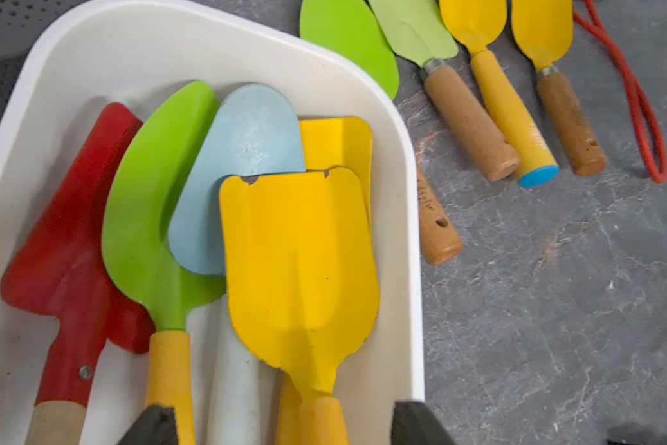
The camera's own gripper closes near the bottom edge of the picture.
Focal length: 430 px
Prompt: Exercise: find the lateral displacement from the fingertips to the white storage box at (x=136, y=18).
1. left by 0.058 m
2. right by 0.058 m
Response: 1. left by 0.058 m

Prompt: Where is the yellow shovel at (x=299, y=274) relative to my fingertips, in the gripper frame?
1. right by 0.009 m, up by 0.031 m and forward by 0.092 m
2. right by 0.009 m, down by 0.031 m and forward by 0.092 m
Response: 2. right by 0.009 m, down by 0.031 m and forward by 0.092 m

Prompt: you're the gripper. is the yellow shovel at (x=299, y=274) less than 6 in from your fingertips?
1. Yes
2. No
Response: 1. Yes

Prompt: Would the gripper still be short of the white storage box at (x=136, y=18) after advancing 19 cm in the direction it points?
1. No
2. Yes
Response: 1. No

